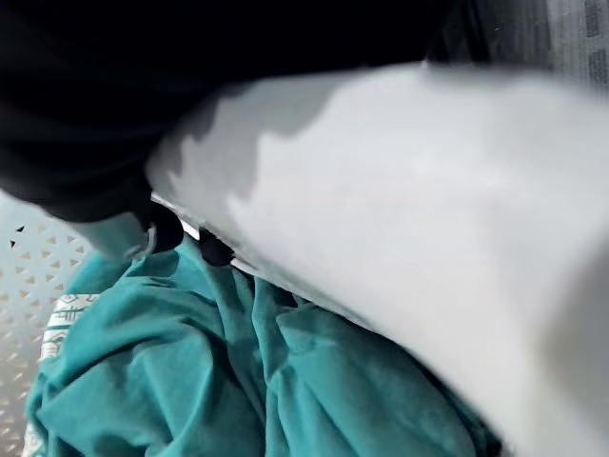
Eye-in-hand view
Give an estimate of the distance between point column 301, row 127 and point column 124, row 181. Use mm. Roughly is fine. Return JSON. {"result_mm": 50}
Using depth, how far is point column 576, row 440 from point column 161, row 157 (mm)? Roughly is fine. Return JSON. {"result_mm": 106}
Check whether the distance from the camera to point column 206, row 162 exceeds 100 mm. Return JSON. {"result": false}
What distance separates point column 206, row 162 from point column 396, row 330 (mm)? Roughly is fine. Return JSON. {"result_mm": 62}
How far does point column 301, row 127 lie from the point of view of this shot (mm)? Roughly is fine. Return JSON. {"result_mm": 58}
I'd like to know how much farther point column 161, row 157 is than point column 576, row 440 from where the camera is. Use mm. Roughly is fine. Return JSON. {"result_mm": 33}
